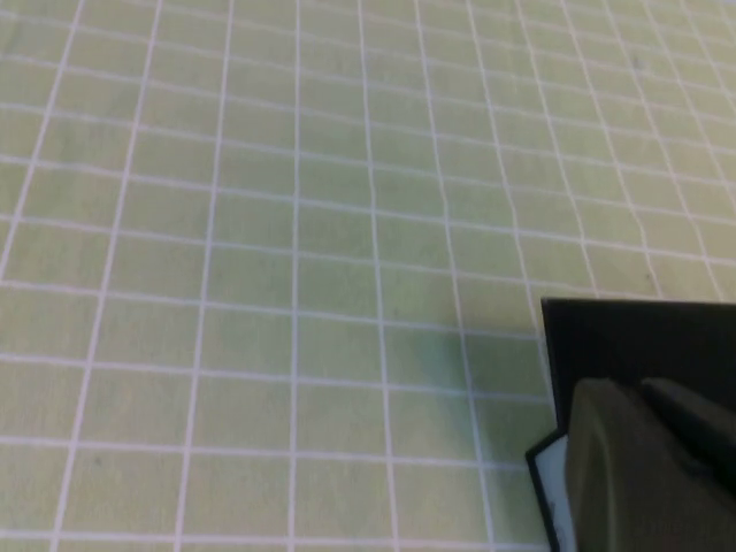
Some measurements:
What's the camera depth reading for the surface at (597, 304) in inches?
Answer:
13.9 inches
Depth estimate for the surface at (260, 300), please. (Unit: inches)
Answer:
14.6 inches
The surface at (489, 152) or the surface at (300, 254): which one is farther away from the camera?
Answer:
the surface at (489, 152)
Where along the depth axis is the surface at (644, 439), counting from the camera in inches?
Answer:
3.6 inches
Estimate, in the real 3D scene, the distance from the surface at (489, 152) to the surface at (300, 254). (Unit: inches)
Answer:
6.6 inches
